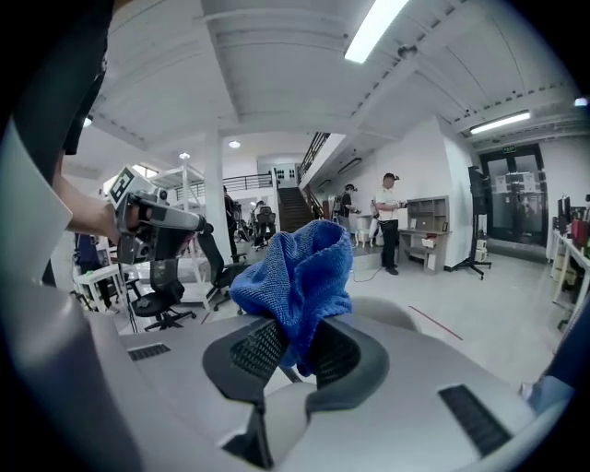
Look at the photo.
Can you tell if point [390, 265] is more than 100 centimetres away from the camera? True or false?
True
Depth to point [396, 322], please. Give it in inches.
Approx. 12.3 inches
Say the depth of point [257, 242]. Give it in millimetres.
Approx. 4391 millimetres
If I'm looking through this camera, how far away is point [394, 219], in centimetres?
Approx. 224.9 centimetres
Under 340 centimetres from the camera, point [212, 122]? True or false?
True
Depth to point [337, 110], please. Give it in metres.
Approx. 1.905 metres
